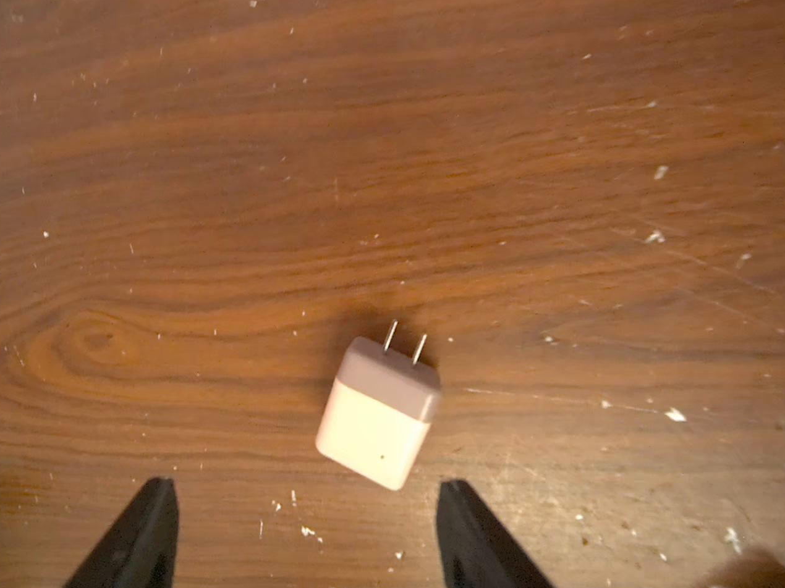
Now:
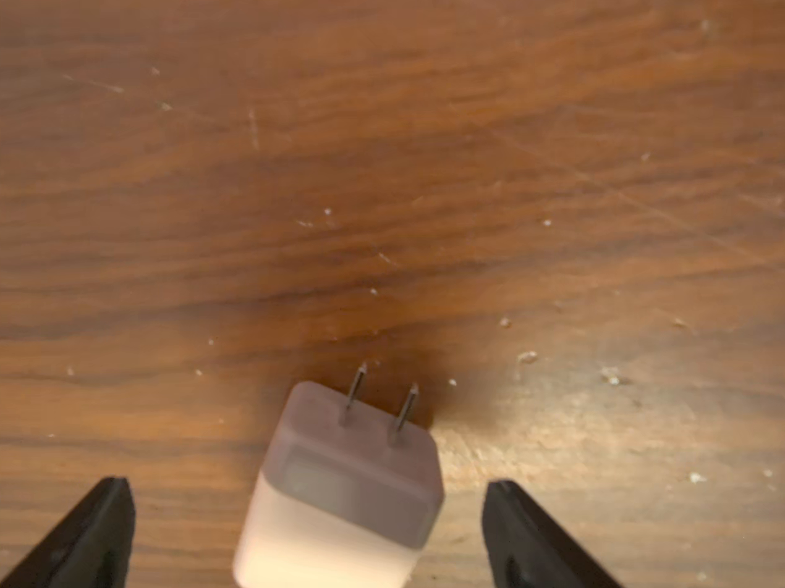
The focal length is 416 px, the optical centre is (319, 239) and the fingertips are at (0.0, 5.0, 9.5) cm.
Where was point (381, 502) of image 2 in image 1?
[404, 394]
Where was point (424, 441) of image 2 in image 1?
[432, 372]
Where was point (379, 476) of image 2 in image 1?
[404, 379]
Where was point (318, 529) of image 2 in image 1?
[367, 408]
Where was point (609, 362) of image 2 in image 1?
[544, 327]
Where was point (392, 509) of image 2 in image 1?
[411, 399]
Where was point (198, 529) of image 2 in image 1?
[286, 440]
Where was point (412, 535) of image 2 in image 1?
[422, 414]
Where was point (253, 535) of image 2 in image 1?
[328, 412]
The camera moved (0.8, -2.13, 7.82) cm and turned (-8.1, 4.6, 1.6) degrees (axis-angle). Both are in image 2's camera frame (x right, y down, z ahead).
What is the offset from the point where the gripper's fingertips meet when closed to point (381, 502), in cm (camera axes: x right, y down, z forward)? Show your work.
In image 1: (404, 394)
Lens distortion: small
With the camera's turn undone = (404, 394) rotated by (8.1, -4.6, -1.6) degrees = (370, 327)
Shift in y = 327 − 502 = -175 px
Pixels from centre = 327 − 239 = 88 px
Depth = (focal length × move down − pixels from centre × move ahead) ÷ shift = (416 × (-2.13) − 88 × 7.82) ÷ (-175) = (-886.08 − 688.16) ÷ (-175) = -1574.24 ÷ (-175) = 9.0 cm
Right of the camera ≈ 1.3 cm
Down from the camera ≈ 5.3 cm
Offset = (right, down, depth) − fingertips = (1.3, 5.3, 9.0) − (0.0, 5.0, 9.5) = (1.3, 0.3, -0.5) cm
Between the fingers? yes
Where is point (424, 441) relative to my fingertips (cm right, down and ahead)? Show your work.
In image 1: (432, 372)
Lens distortion: small
With the camera's turn undone = (432, 372) rotated by (8.1, -4.6, -1.6) degrees = (396, 305)
Shift in y = 305 − 441 = -136 px
Pixels from centre = 305 − 239 = 66 px
Depth = (focal length × move down − pixels from centre × move ahead) ÷ shift = (416 × (-2.13) − 66 × 7.82) ÷ (-136) = (-886.08 − 516.12) ÷ (-136) = -1402.2 ÷ (-136) = 10.3 cm
Right of the camera ≈ 2.6 cm
Down from the camera ≈ 4.7 cm
Offset = (right, down, depth) − fingertips = (2.6, 4.7, 10.3) − (0.0, 5.0, 9.5) = (2.6, -0.3, 0.8) cm
Between the fingers? maybe
